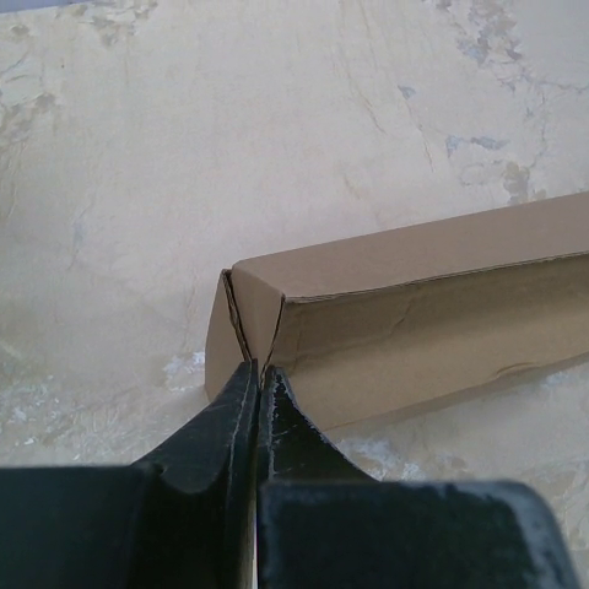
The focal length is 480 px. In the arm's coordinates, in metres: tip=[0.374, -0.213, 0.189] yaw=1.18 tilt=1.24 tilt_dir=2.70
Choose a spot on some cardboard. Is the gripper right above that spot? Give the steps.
Cardboard: pixel (419, 315)
Spot straight below the gripper: (232, 440)
Gap right in the image ≈ 0.053 m
Gap up in the image ≈ 0.023 m
Image right, in the arm's axes = (cos(yaw), sin(yaw)) = (cos(1.18), sin(1.18)) = (0.381, 0.925)
Image up, in the arm's axes = (-sin(yaw), cos(yaw)) = (-0.925, 0.381)
Move = gap right * image right + gap up * image up = 0.053 * (0.381, 0.925) + 0.023 * (-0.925, 0.381) = (-0.001, 0.058) m
New position = tip + move = (0.374, -0.213) + (-0.001, 0.058) = (0.373, -0.155) m
Distance to move = sqrt((-0.001)^2 + 0.058^2) = 0.058 m
Lined up (within 0.02 m)? 0.058 >= 0.02, so no
